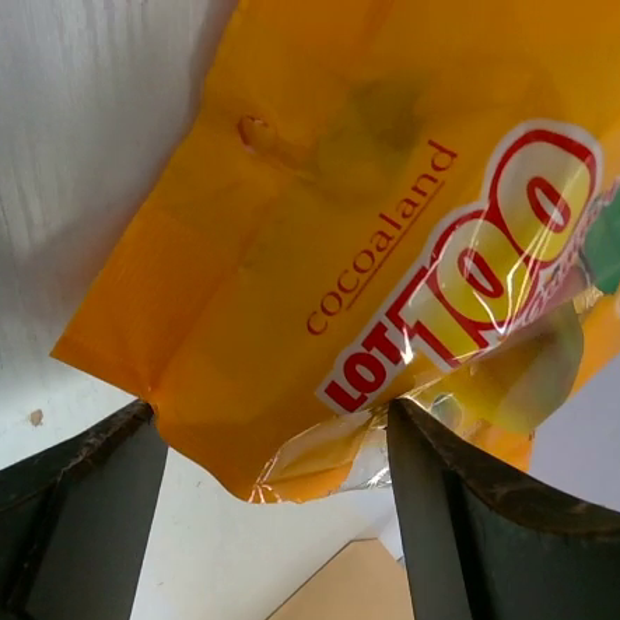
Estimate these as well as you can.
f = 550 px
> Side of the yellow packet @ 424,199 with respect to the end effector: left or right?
It's right for the yellow packet @ 424,199.
